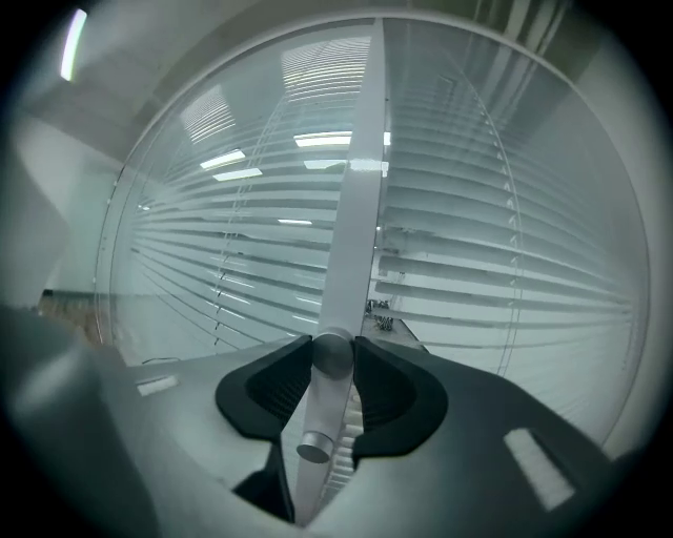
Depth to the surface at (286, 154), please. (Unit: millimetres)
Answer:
I'd say 176 mm.
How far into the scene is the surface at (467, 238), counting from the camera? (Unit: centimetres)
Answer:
11.4 cm.
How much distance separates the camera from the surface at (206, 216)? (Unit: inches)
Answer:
Somewhere near 8.0 in.
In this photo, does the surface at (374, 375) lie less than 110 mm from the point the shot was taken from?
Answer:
yep
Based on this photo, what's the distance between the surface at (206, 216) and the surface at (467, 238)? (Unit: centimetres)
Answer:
Looks like 33.4 cm.
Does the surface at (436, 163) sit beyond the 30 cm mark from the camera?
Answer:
nope
